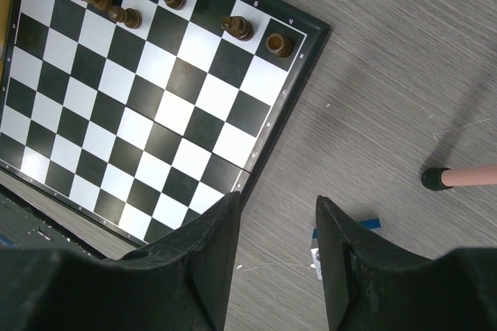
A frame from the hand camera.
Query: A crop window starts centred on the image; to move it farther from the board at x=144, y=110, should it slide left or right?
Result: right
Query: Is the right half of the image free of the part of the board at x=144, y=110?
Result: yes
